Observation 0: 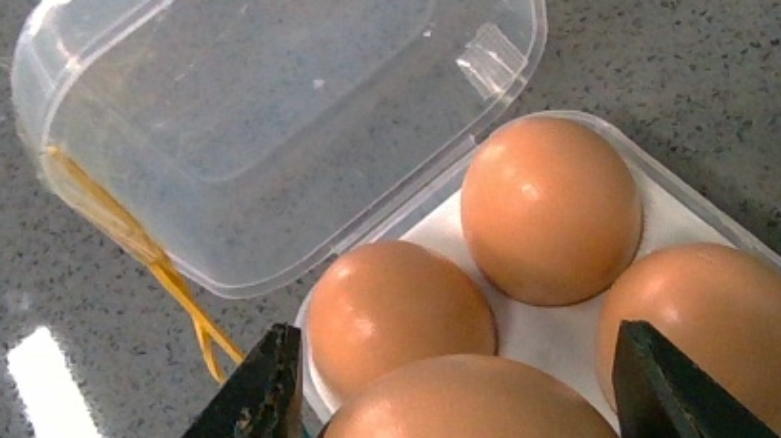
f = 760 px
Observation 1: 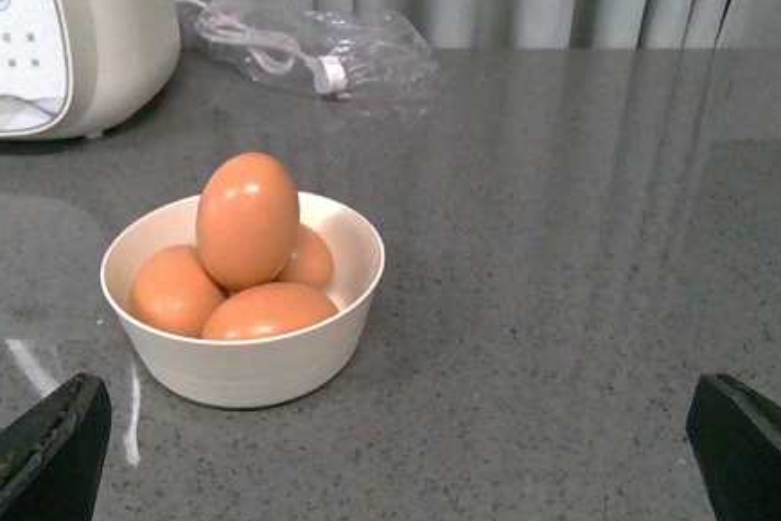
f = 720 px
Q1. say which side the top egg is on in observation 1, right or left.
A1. left

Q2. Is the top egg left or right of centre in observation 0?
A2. right

